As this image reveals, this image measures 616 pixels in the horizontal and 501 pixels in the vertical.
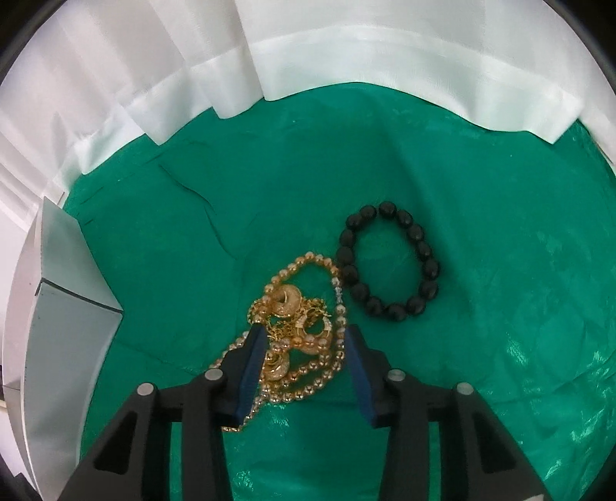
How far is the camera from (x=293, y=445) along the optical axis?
12.1 cm

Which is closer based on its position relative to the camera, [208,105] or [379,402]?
[379,402]

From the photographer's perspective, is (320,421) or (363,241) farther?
(363,241)

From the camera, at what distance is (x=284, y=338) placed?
0.147m

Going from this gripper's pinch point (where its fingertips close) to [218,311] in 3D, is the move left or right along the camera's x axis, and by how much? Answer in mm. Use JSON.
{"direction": "left", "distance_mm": 67}

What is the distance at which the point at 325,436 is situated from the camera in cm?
12.1

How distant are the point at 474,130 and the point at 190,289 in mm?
337

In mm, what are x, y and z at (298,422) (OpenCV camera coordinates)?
(-5, 100, 128)

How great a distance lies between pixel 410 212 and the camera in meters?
0.166

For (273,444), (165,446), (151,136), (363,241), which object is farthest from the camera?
(151,136)

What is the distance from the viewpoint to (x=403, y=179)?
0.583 feet

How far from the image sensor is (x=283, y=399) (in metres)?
0.135

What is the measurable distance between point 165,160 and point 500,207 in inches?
15.94

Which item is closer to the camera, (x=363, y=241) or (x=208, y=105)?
(x=363, y=241)

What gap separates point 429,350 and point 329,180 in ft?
0.503

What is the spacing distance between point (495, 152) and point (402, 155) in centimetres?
11.8

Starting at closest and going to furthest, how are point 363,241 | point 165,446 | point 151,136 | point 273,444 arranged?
1. point 165,446
2. point 273,444
3. point 363,241
4. point 151,136

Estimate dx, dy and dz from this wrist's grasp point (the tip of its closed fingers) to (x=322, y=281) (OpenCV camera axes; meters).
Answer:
(0.010, -0.025, 0.033)

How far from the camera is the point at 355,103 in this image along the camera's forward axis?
0.229m

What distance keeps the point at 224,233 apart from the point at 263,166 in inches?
3.10

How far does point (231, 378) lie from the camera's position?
73 millimetres

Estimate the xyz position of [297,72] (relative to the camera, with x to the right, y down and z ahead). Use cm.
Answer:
(-1.1, -26.3, 24.8)

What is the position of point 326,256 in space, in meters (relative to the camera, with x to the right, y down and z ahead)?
(0.015, -0.006, 0.168)

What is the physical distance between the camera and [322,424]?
0.125 metres

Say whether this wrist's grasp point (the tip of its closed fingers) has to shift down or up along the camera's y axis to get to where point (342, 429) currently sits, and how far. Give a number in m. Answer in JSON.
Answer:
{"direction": "down", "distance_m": 0.065}

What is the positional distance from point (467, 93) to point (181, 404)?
38.5 cm

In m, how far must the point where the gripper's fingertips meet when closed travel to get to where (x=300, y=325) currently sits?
0.019
